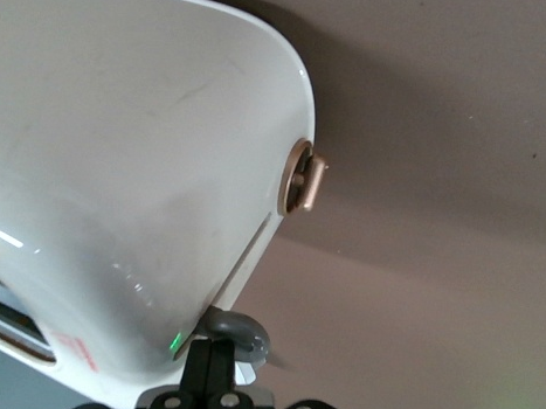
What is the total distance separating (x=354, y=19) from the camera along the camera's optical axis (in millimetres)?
208

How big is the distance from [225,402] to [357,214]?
19.4 cm

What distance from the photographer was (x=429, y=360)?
0.355 meters

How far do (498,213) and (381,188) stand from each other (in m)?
0.062

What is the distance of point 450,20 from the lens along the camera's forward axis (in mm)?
194

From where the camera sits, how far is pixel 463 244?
0.884ft

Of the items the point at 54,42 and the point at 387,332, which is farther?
the point at 387,332

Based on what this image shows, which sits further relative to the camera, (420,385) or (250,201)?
(420,385)

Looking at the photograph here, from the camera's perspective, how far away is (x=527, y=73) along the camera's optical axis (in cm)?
19.6

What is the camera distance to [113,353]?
5.64 inches

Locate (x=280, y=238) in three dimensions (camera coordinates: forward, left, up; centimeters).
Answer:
(33.1, -0.5, -2.5)

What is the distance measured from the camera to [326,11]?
0.210 m

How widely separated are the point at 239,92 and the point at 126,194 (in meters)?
0.068

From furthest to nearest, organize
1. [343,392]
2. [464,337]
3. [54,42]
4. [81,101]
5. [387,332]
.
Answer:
[343,392] → [387,332] → [464,337] → [54,42] → [81,101]

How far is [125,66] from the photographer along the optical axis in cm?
16.9

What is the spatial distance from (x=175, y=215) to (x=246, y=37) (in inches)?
3.76

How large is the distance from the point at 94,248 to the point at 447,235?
0.687 ft

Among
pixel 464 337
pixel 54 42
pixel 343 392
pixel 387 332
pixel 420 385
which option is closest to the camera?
pixel 54 42

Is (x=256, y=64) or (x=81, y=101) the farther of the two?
(x=256, y=64)

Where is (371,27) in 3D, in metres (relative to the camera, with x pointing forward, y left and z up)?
(0.208, -0.045, 0.081)

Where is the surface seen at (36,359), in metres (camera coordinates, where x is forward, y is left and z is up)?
(0.197, 0.107, -0.070)

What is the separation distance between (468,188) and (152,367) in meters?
0.183

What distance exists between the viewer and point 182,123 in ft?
0.514
